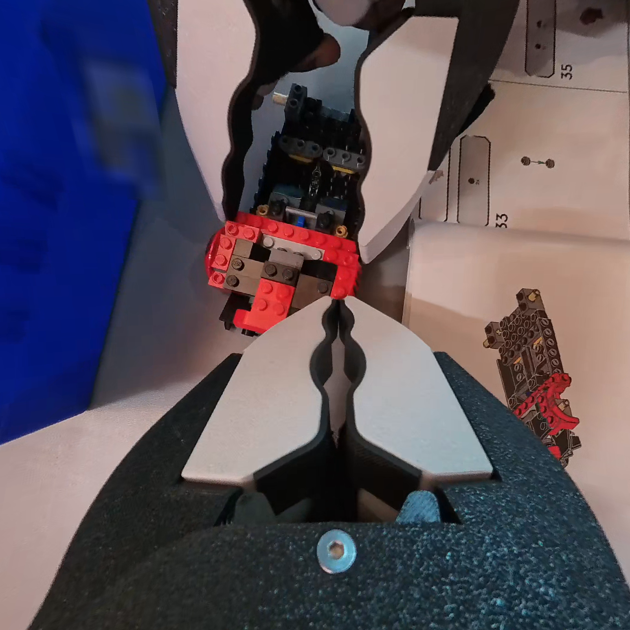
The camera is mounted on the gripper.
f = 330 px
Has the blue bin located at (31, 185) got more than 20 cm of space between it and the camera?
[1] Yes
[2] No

2

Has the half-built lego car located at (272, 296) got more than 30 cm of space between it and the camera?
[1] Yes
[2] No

2

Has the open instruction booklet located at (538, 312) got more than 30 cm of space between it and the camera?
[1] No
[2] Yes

1

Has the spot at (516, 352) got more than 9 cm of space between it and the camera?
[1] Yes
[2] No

1

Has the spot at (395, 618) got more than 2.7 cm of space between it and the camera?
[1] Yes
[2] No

1

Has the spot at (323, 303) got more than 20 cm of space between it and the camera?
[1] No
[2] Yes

1

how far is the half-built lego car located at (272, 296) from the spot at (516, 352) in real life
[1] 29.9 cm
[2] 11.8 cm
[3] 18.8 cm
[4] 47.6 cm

2

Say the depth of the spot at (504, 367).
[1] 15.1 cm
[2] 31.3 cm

1

